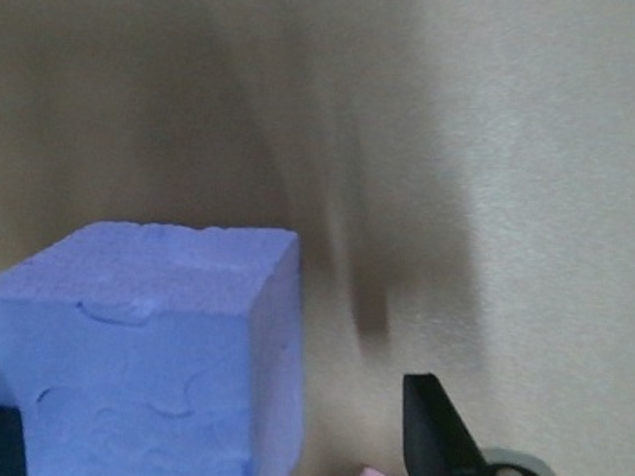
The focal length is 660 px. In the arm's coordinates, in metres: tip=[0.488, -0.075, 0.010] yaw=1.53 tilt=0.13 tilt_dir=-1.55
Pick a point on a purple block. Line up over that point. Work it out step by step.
Purple block: at (141, 343)
Spot straight below the gripper: (212, 385)
Error right in the image ≈ -0.005 m
Error up in the image ≈ 0.028 m
Image right, in the arm's axes = (cos(yaw), sin(yaw)) = (cos(1.53), sin(1.53)) = (0.041, 0.999)
Image up, in the arm's axes = (-sin(yaw), cos(yaw)) = (-0.999, 0.041)
Move = error right * image right + error up * image up = -0.005 * (0.041, 0.999) + 0.028 * (-0.999, 0.041) = (-0.028, -0.004) m
Target = tip + move = (0.488, -0.075) + (-0.028, -0.004) = (0.460, -0.079) m
Distance to move = sqrt((-0.028)^2 + (-0.004)^2) = 0.028 m
Already lined up (within 0.02 m)? 0.028 >= 0.02, so no
